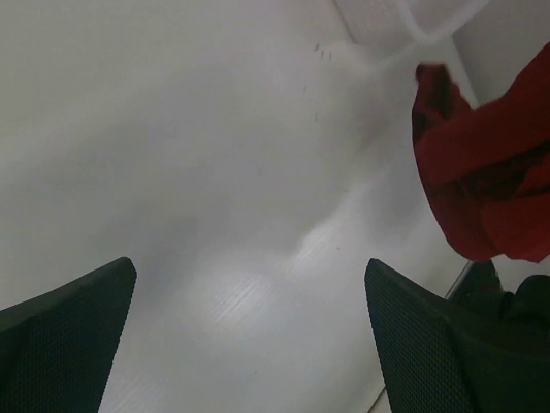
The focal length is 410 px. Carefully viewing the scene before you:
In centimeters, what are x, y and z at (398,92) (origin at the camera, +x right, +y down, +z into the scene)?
(17.9, -16.5, 59.6)

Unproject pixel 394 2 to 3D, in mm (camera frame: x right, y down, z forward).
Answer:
(127, -217, 439)

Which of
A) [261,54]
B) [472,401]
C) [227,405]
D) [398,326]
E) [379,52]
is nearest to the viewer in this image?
[472,401]

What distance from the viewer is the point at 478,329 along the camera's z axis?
0.084 m

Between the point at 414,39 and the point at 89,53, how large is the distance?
334mm

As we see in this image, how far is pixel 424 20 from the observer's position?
0.555 m

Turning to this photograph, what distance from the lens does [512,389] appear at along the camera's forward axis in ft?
0.200

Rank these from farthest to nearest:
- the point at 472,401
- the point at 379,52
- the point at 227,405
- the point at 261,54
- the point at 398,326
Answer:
the point at 379,52
the point at 261,54
the point at 227,405
the point at 398,326
the point at 472,401

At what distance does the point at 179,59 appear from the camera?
0.396 m

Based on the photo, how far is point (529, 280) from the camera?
1.879 feet

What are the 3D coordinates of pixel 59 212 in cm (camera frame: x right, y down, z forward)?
(-17.5, 0.5, 32.1)

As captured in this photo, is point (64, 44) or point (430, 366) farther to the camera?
point (64, 44)

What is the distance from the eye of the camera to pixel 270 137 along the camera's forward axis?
0.453 meters

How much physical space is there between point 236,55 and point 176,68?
0.074 meters

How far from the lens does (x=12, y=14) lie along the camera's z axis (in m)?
0.315

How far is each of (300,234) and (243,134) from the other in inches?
5.13

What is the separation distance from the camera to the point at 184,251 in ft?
1.251

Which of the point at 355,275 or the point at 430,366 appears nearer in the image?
the point at 430,366

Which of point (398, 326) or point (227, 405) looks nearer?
point (398, 326)

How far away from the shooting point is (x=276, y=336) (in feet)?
1.425

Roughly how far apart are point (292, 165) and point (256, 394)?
0.252 m

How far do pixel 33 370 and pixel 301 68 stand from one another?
460 millimetres

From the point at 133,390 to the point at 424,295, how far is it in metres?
0.317
